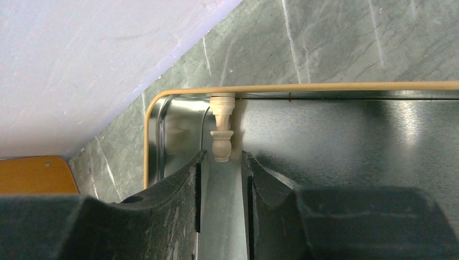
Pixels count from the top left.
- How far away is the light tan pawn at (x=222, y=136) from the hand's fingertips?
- The fingertips are 1.4 cm from the light tan pawn at (x=222, y=136).
